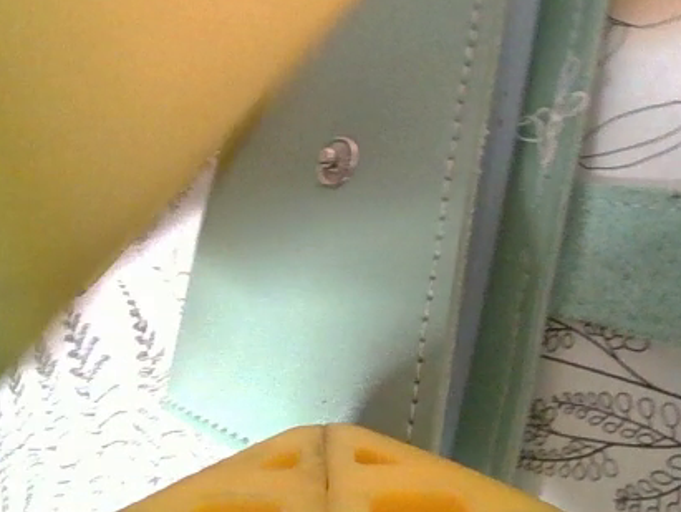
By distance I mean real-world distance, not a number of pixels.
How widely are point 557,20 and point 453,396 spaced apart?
6.2 centimetres

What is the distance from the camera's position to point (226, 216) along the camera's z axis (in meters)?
0.133

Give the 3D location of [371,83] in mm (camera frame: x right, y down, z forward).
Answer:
(5, -29, 108)

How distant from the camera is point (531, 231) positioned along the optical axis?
0.103 meters

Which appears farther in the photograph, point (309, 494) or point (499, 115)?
point (499, 115)

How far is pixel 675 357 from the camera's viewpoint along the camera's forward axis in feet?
0.310

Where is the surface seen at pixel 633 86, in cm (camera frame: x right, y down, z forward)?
(4.6, -2.6, 10.0)

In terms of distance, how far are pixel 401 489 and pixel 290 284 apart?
51mm

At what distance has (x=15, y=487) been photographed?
20.8 cm

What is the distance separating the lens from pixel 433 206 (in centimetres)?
9.9

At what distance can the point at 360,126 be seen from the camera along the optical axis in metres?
0.109

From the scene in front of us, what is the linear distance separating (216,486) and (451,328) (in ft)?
0.134

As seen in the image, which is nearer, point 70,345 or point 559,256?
point 559,256

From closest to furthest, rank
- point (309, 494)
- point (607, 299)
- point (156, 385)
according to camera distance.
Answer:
point (309, 494) → point (607, 299) → point (156, 385)

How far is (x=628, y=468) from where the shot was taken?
9.7 cm

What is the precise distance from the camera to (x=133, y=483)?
17.0 centimetres

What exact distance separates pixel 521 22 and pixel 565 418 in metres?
0.063

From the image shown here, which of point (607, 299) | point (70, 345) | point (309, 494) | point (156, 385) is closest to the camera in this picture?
point (309, 494)

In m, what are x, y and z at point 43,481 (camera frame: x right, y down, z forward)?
(-0.090, 0.069, 0.198)

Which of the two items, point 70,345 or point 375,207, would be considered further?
point 70,345

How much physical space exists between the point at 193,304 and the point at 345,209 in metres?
0.047

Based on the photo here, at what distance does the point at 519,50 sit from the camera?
104 mm

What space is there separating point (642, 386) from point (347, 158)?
5.8 cm
